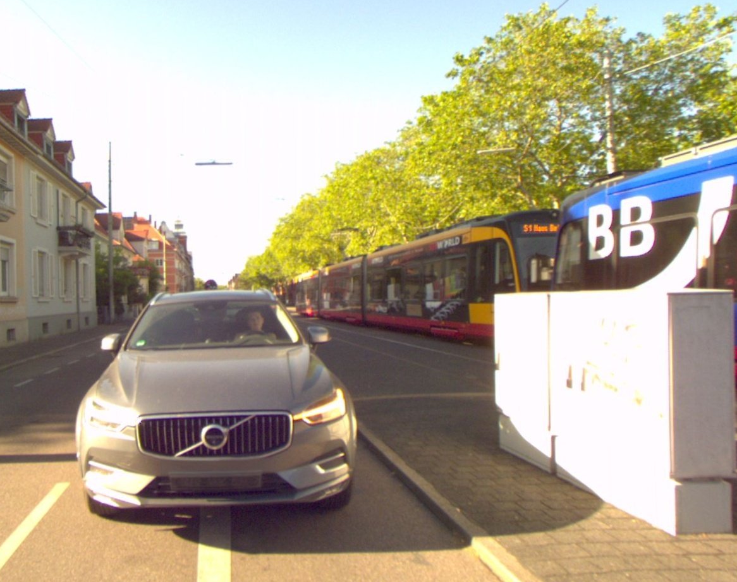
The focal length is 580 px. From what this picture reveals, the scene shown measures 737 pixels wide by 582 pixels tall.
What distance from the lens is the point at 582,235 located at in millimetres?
11959

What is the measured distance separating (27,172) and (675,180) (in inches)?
794

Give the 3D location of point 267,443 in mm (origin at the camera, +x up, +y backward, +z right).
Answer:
(-888, -3280, -609)

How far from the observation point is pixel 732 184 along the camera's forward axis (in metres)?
9.09

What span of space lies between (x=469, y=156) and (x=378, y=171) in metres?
14.6

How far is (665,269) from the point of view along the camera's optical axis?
10811 mm

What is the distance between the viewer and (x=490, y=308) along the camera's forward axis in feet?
50.3

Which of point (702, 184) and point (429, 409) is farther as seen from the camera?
point (702, 184)

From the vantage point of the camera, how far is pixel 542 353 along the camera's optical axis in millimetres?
5002

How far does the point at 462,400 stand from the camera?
356 inches

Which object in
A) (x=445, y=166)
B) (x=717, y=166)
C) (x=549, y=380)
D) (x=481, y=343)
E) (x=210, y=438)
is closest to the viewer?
(x=210, y=438)

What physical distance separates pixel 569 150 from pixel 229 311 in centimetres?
3049

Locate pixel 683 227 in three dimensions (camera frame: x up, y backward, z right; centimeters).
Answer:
(87, -972, 417)

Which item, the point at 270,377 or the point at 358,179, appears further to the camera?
the point at 358,179

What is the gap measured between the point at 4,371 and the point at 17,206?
29.7ft

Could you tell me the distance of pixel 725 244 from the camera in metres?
9.18

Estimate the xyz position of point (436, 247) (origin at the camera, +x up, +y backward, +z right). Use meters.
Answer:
(1.30, -18.61, 1.71)

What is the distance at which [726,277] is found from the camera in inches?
360

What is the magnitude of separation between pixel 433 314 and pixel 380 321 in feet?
19.0

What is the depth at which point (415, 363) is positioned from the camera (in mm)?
13705

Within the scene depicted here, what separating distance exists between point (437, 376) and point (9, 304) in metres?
14.6

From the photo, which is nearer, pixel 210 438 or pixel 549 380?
pixel 210 438

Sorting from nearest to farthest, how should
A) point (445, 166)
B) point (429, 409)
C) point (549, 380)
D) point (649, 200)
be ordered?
1. point (549, 380)
2. point (429, 409)
3. point (649, 200)
4. point (445, 166)
